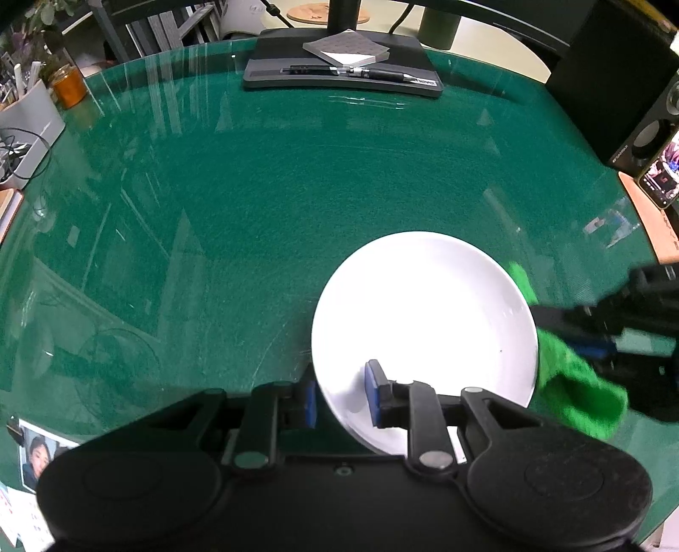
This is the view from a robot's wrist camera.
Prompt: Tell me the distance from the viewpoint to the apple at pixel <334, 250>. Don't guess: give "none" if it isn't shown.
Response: none

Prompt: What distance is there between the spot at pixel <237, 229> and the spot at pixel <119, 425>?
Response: around 0.145 m

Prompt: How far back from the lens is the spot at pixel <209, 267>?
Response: around 0.181 m

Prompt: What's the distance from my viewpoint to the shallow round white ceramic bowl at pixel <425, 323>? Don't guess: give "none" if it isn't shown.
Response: around 0.152 m

